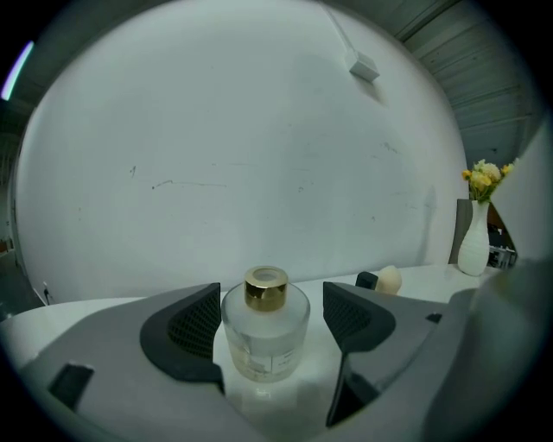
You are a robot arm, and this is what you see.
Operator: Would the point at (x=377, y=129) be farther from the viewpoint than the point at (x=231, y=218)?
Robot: Yes.
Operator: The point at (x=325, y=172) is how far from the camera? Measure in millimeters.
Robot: 224 mm.
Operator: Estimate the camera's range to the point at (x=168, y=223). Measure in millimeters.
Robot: 185 mm.
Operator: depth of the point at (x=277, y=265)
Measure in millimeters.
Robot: 226 mm.
